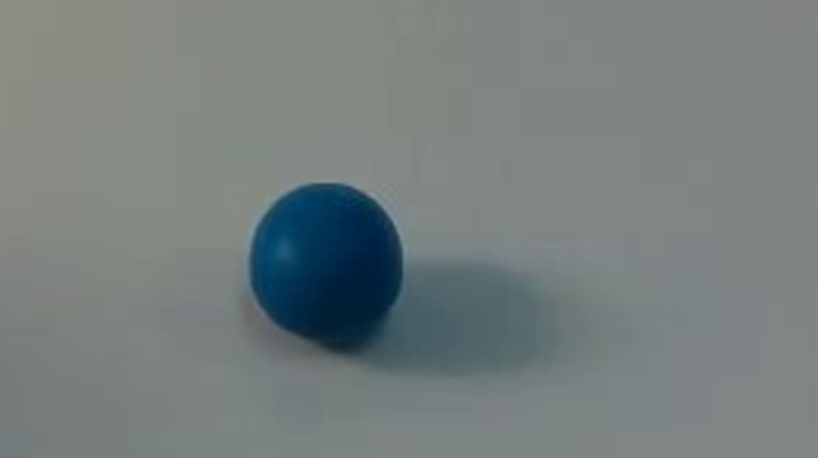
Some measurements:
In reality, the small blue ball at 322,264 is 1.6 inches wide.
